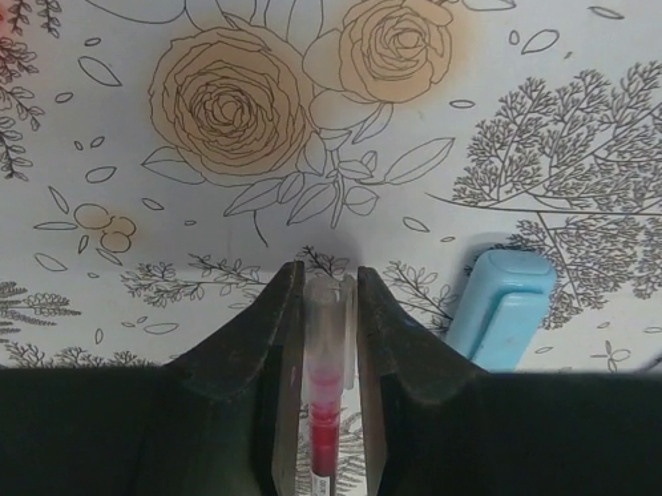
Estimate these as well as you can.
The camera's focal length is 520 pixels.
**Question:** In the camera's image, would moving the maroon-red pen located at <322, 423> straight to the left head it toward the light-blue marker located at <499, 306>? Format: JSON
**Answer:** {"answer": "no"}

**Question:** From the camera's view, to sweep the light-blue marker located at <499, 306> away from the gripper, do you sweep to the left? Format: JSON
**Answer:** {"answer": "no"}

